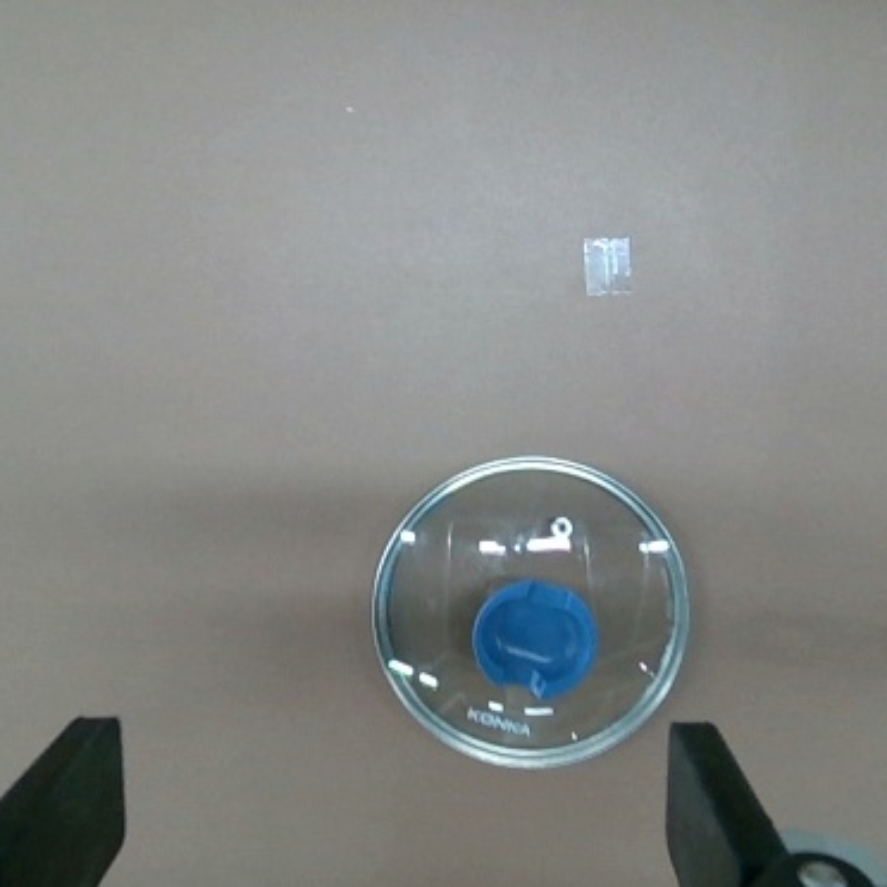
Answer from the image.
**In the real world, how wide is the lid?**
7 inches.

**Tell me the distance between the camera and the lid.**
18 inches.

